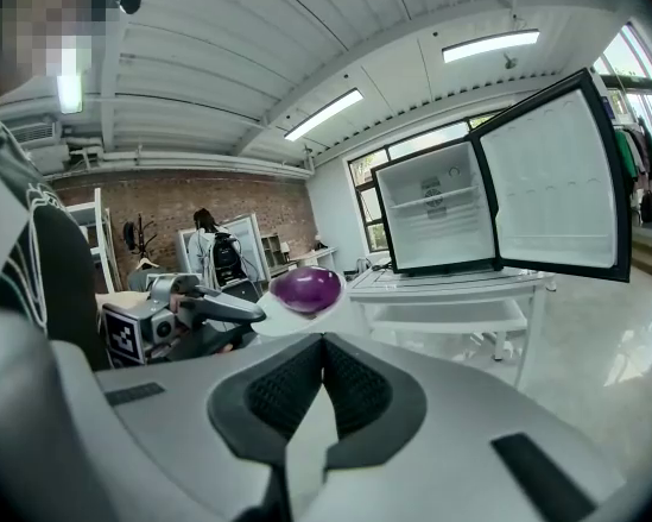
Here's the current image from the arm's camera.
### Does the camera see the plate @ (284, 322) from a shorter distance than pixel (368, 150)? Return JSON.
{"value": true}

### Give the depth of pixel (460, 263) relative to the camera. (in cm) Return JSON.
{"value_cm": 47.0}

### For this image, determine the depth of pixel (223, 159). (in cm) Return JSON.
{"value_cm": 182.6}

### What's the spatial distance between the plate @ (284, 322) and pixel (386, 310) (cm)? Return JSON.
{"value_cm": 65.2}

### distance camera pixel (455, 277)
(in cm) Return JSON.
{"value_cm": 47.3}

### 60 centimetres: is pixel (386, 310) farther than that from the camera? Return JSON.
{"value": true}

